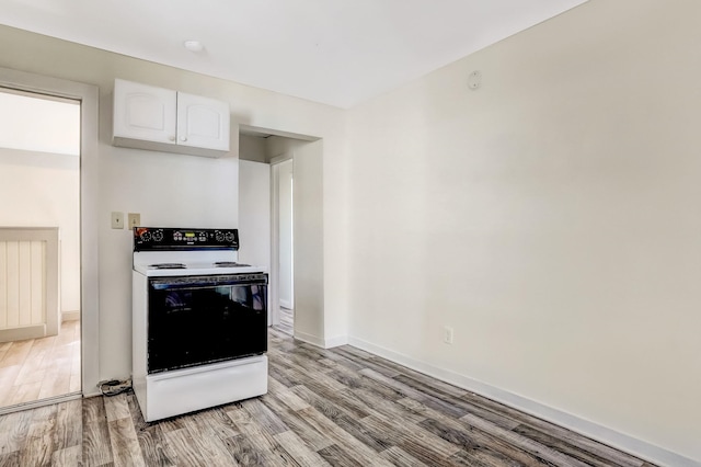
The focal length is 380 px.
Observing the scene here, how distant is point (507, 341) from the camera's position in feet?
8.09

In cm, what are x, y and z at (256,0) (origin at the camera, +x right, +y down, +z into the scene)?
(-52, -129, 210)

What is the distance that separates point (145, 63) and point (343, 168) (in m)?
1.89

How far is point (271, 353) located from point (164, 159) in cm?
192

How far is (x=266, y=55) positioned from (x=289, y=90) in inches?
25.1

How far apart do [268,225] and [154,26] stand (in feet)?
8.25

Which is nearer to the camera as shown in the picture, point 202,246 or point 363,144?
point 202,246

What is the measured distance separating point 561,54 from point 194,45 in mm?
2325

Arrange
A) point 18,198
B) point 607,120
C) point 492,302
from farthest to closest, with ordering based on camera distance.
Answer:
1. point 18,198
2. point 492,302
3. point 607,120

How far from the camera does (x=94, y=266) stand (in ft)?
8.50

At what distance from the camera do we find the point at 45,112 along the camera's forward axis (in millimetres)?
3572

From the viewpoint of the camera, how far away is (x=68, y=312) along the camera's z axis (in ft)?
15.9

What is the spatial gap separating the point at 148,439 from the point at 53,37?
8.40 feet

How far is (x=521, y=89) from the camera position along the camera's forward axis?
240 cm

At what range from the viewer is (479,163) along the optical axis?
2650 millimetres

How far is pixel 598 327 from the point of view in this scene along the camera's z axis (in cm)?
204

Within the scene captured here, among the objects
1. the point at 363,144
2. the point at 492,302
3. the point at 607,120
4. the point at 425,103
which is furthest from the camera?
the point at 363,144

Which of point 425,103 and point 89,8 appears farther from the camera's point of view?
point 425,103

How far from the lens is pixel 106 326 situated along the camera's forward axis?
104 inches

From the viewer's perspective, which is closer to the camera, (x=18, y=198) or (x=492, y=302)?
(x=492, y=302)

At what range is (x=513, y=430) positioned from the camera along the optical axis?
2135 millimetres

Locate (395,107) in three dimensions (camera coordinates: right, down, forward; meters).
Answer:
(0.40, -1.10, 3.32)

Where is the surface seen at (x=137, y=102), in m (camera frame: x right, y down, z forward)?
(-1.40, -0.86, 2.48)
